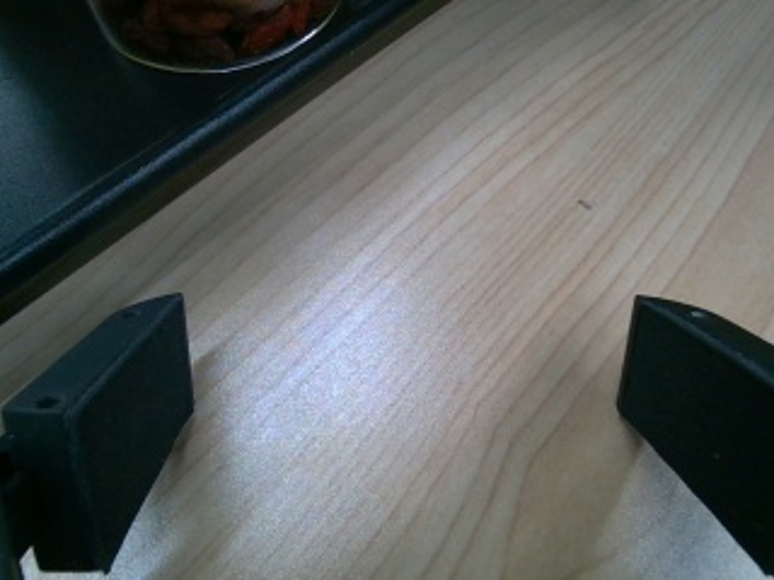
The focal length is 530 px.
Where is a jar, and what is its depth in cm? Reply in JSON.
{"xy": [177, 35], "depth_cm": 12.3}
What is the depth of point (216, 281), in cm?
11.5
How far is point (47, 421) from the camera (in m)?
0.058
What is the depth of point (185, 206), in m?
0.124
